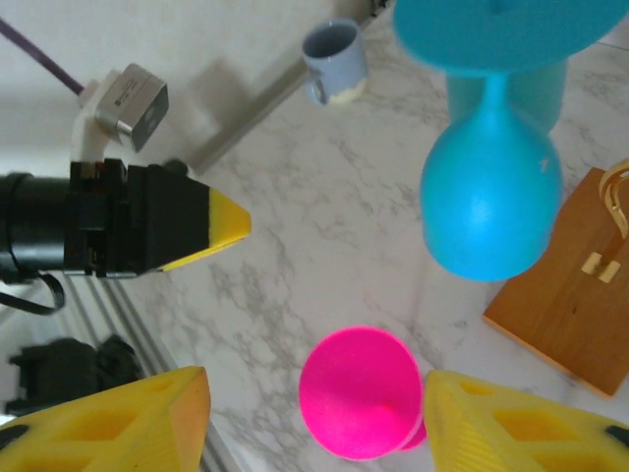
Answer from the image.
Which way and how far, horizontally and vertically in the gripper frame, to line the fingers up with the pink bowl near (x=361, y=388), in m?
You'd move 0.028 m to the right and 0.120 m down.
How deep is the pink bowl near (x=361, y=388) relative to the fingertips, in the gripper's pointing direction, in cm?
The pink bowl near (x=361, y=388): 11.7 cm.
